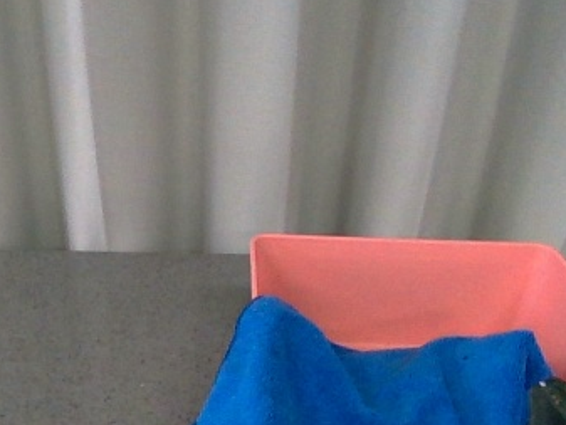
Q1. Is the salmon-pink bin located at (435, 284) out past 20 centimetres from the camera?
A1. yes

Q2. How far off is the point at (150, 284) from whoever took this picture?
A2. approx. 66.6 centimetres

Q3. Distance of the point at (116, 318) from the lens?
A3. approx. 60.9 centimetres

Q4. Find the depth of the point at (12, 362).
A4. approx. 53.8 centimetres

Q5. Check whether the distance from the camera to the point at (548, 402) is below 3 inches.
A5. no

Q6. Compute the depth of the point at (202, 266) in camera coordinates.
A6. approx. 70.9 centimetres

